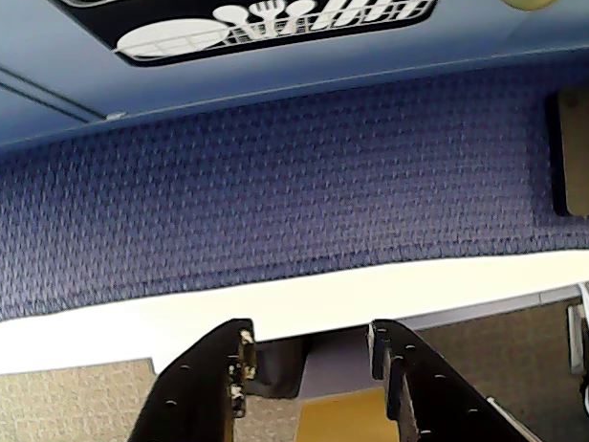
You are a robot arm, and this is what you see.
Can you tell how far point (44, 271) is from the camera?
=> About 0.396 meters.
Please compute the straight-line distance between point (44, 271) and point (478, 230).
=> About 0.275 meters.
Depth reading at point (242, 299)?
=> Close to 0.394 meters.
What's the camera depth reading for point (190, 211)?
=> Approximately 0.386 meters.
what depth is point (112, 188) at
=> 0.387 meters, roughly.
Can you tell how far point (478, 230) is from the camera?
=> I'd say 0.380 meters.
